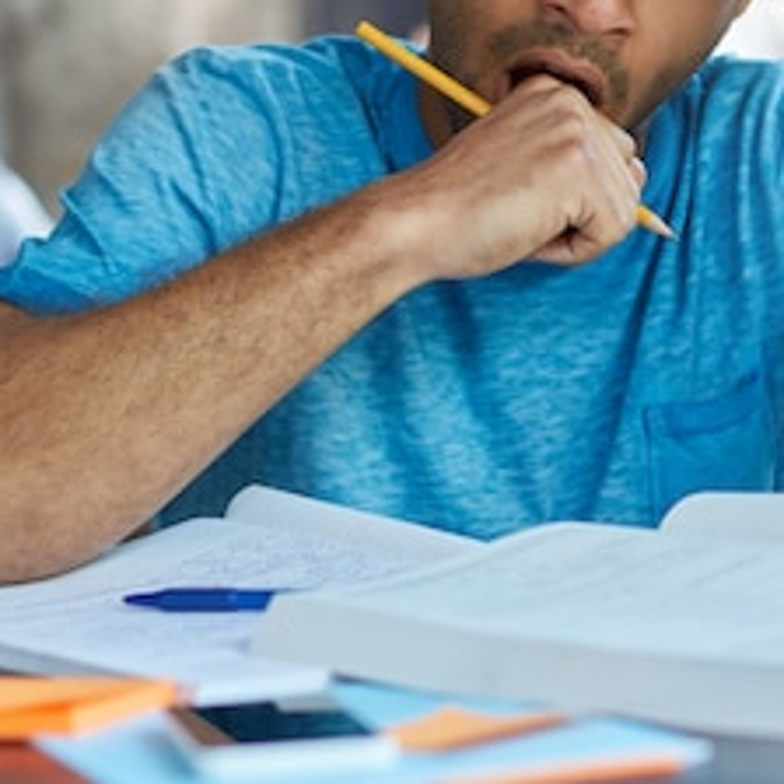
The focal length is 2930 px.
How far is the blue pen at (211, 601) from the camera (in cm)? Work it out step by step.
Edge pixels: (122, 599), (274, 599)
Actual size across the view ~ 5.4 cm
Size in pixels = 274 - 122 = 152 px
Depth = focal length * actual size / size in pixels = 2930 * 5.4 / 152 = 104.1 cm
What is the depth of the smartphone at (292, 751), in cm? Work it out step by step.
Edge pixels: (182, 744), (391, 765)
Actual size across the view ~ 5.6 cm
Size in pixels = sqrt((391 - 182)**2 + (765 - 744)**2) = 210 px
Depth = focal length * actual size / size in pixels = 2930 * 5.6 / 210 = 78.1 cm
